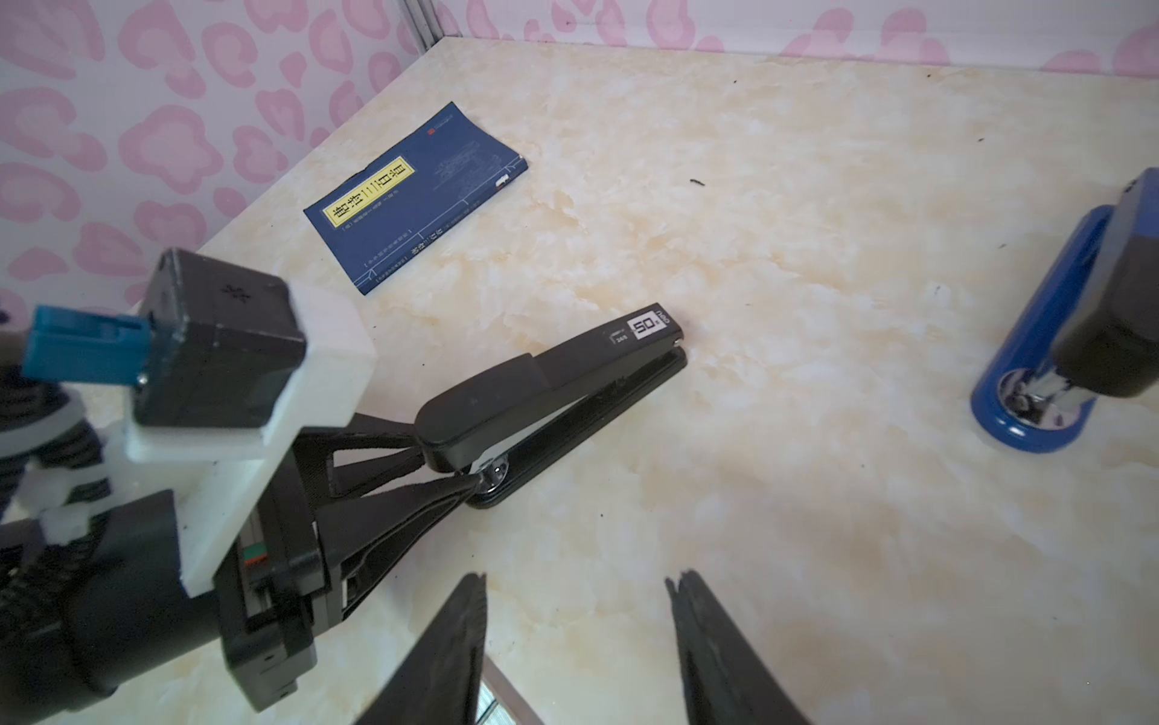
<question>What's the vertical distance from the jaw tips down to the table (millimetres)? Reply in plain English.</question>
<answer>The tool tip's height over the table is 115 mm.</answer>
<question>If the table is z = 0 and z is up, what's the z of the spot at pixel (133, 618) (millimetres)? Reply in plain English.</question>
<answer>Measured up from the table, the spot at pixel (133, 618) is at 111 mm.</answer>
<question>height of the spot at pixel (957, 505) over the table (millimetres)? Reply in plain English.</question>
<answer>The spot at pixel (957, 505) is 0 mm above the table.</answer>
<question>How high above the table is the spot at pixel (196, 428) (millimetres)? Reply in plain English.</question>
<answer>Relative to the table, the height of the spot at pixel (196, 428) is 151 mm.</answer>
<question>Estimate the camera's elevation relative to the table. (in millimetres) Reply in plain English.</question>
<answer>The lens's height over the table is 218 mm.</answer>
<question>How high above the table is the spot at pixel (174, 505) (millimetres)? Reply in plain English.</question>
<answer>Measured up from the table, the spot at pixel (174, 505) is at 113 mm.</answer>
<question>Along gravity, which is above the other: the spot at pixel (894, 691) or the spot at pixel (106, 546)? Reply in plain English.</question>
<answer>The one that's higher is the spot at pixel (106, 546).</answer>
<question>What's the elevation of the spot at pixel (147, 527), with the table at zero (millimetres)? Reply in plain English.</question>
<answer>Relative to the table, the height of the spot at pixel (147, 527) is 117 mm.</answer>
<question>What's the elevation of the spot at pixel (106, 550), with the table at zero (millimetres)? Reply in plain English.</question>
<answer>Measured up from the table, the spot at pixel (106, 550) is at 122 mm.</answer>
